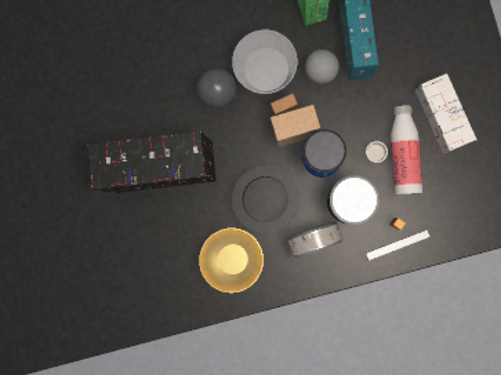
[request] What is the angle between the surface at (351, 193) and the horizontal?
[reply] approx. 0 deg
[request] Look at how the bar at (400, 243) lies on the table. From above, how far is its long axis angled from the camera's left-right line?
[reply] approx. 21 deg
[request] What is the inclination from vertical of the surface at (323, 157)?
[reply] approx. 90 deg
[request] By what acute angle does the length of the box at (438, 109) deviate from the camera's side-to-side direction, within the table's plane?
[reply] approx. 68 deg
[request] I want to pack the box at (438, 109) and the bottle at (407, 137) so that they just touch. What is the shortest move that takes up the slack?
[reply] approx. 0.02 m
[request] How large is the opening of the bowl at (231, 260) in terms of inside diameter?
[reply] approx. 0.10 m
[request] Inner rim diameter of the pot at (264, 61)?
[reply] approx. 0.10 m
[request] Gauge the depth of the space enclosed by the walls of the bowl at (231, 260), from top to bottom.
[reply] approx. 0.03 m
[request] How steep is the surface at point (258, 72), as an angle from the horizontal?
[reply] approx. 0 deg
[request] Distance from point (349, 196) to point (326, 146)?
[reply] approx. 0.08 m
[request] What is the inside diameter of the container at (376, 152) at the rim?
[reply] approx. 0.03 m
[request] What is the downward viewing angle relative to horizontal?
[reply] approx. 85 deg
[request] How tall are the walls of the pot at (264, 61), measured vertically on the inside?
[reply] approx. 0.05 m
